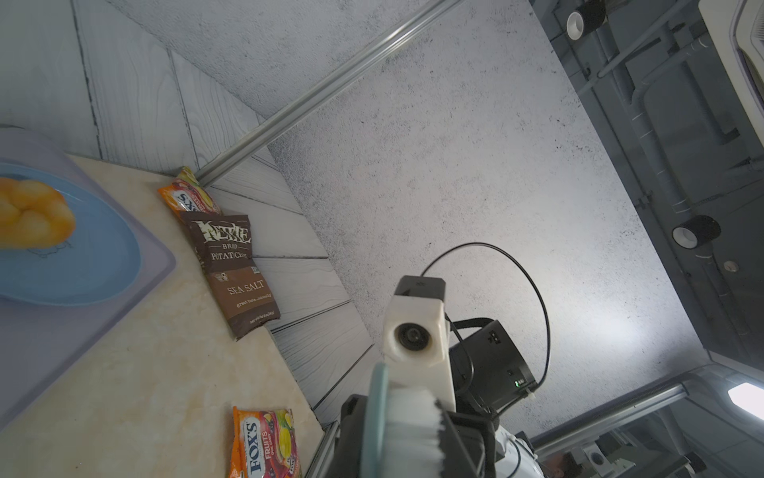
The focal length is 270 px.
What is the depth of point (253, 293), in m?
0.59
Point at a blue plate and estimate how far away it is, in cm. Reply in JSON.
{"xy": [90, 273], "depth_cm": 37.2}
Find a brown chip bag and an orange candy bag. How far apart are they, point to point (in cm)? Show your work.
Brown chip bag: at (231, 269), depth ≈ 57.7 cm
Orange candy bag: at (265, 442), depth ≈ 46.3 cm
Difference in the image plane ≈ 30.0 cm
Depth difference = 57.7 − 46.3 = 11.4 cm
Distance = √(difference in the image plane² + depth difference²) = √(30.0² + 11.4²) = 32.1 cm
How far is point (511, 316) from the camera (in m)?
0.79
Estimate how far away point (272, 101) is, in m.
0.76
